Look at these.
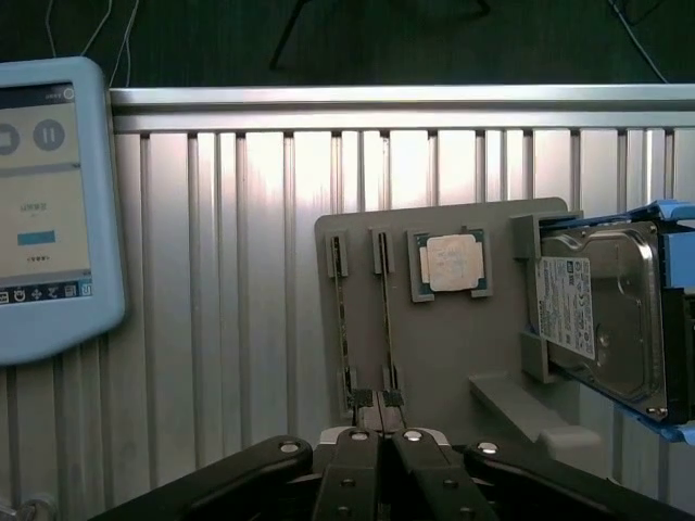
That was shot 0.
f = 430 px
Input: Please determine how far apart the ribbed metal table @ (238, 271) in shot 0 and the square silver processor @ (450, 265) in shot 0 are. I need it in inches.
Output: 6.8 inches.
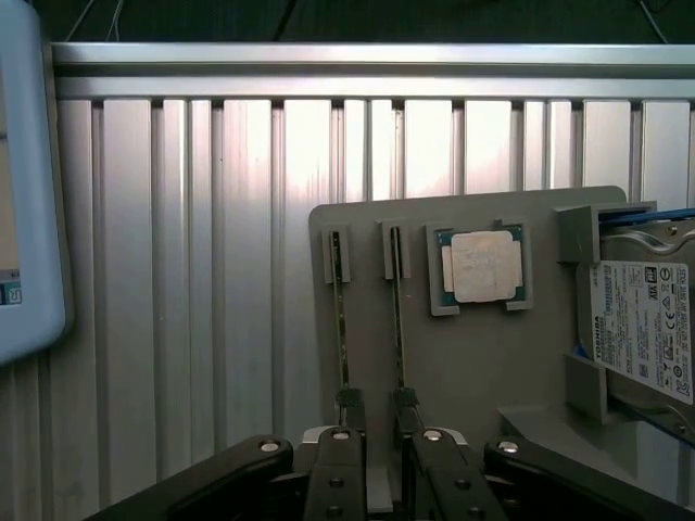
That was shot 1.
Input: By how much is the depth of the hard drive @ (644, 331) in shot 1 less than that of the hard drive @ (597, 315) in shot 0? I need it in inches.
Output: 1.5 inches.
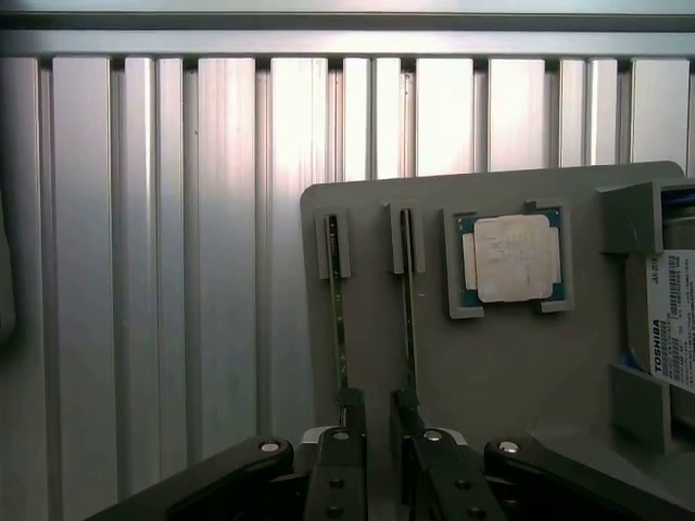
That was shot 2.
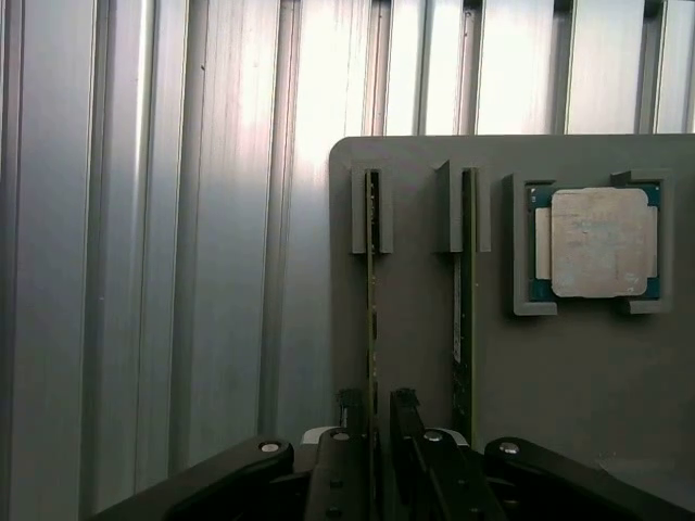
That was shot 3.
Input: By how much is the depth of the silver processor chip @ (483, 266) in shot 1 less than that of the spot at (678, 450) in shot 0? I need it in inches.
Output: 3.9 inches.
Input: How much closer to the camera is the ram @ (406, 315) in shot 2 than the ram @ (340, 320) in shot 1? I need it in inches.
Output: 2.1 inches.
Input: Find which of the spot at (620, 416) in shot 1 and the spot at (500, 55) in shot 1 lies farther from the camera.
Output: The spot at (500, 55) in shot 1.
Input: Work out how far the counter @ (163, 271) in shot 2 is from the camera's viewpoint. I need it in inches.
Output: 9.3 inches.
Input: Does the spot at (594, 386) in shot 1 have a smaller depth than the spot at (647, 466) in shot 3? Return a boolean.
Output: False
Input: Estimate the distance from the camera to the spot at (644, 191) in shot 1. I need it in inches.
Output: 11.1 inches.
